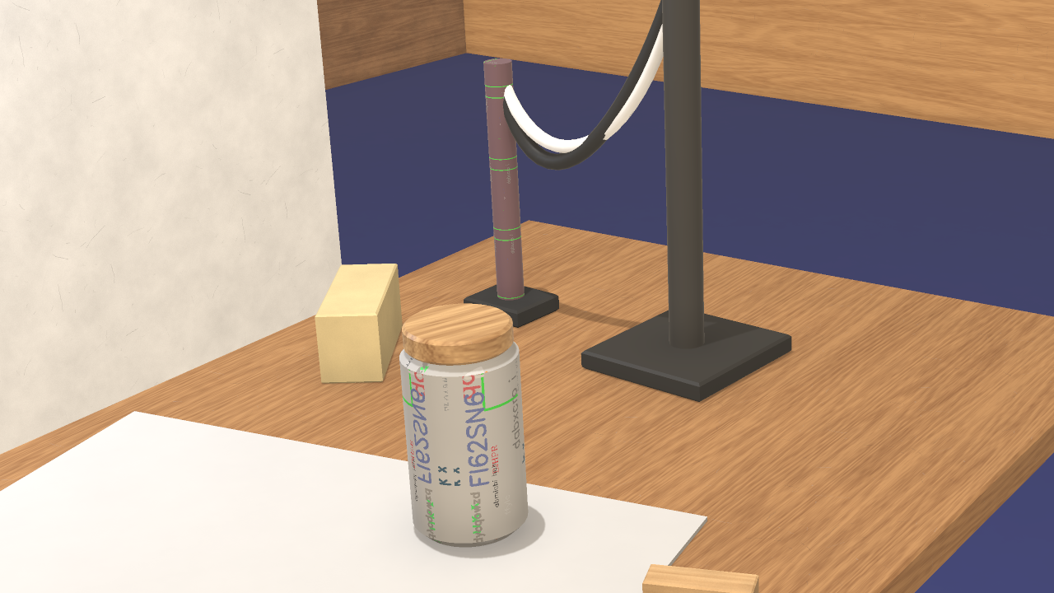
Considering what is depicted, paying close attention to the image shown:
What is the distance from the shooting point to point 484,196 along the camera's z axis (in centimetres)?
399.0

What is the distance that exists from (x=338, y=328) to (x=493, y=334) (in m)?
0.303

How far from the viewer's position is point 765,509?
101.8 centimetres

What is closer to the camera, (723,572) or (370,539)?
(723,572)

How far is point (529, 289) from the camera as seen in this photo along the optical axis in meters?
1.371

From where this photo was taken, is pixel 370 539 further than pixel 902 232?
No

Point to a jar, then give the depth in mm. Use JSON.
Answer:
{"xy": [464, 424], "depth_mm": 951}

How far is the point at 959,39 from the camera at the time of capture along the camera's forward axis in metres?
4.322

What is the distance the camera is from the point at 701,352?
122.2cm

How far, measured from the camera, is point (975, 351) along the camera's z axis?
1.238 m

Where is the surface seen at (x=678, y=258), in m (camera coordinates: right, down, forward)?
(0.112, -0.028, 1.207)

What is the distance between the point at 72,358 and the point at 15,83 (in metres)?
0.265

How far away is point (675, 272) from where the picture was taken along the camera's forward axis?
3.979 ft

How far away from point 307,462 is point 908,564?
404mm

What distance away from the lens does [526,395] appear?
3.941 ft

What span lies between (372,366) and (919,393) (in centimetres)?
40.2

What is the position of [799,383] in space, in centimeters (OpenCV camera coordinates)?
(20.0, 6.4, 119.8)

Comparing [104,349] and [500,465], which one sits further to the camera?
[104,349]
